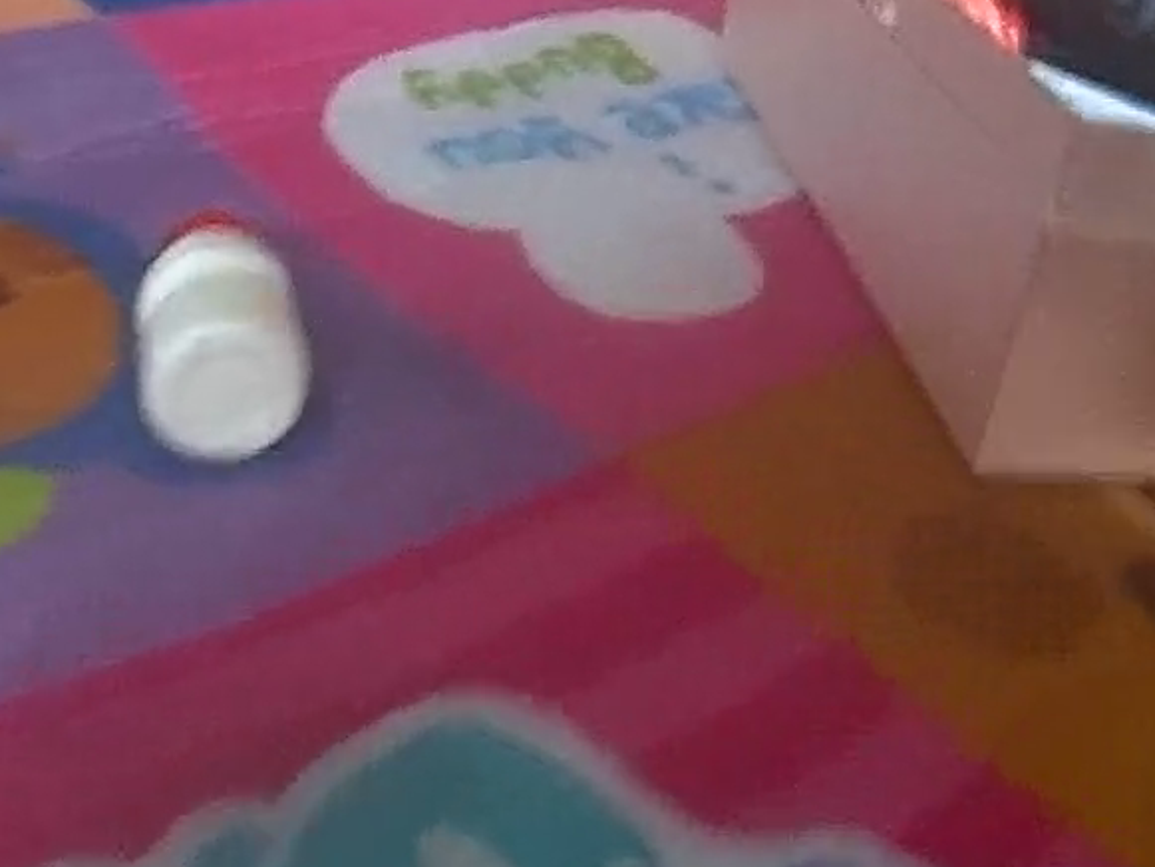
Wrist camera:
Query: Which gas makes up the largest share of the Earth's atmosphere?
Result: Nitrogen makes up the largest share of the Earth's atmosphere.
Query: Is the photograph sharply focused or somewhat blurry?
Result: The photograph is somewhat blurry, with soft edges and little fine detail.
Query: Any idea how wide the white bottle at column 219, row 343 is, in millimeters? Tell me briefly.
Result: Maybe 28 mm.
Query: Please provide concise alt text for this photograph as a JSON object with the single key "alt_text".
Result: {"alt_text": "A white container with a touch of red at its far end rests on a colorful patterned mat, with a pale pinkish box-like object at the upper right."}
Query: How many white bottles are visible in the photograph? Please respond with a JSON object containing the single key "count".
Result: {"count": 1}
